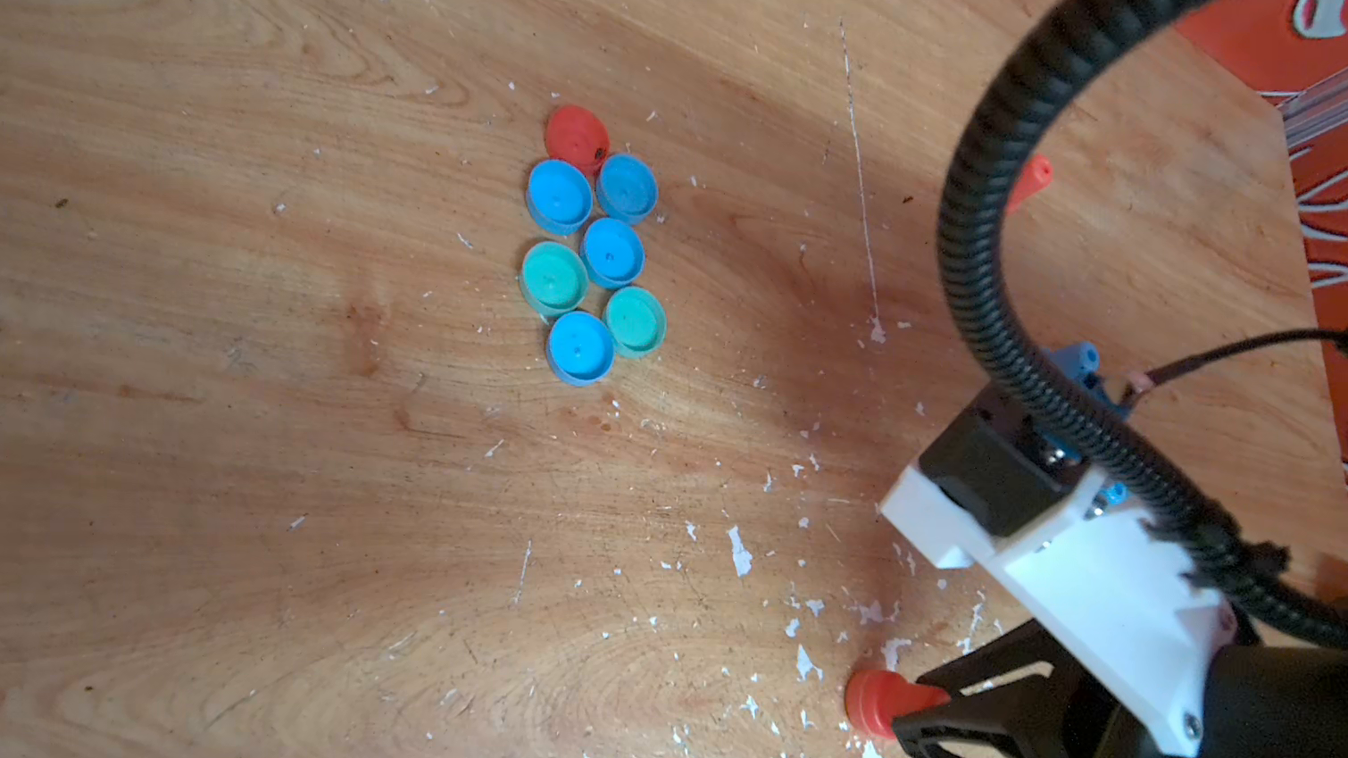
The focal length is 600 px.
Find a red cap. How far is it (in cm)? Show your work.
Position in the image: (573, 131)
Opposite edges: (547, 122), (608, 155)
Size in the image = sqrt((608 - 547)^2 + (155 - 122)^2) = 69 px
Real size: about 2.8 cm
Depth = focal length * real size / size in the image = 600 * 2.8 / 69 = 24.3 cm
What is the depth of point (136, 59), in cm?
19.3
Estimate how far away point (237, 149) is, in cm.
20.1
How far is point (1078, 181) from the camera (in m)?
0.419
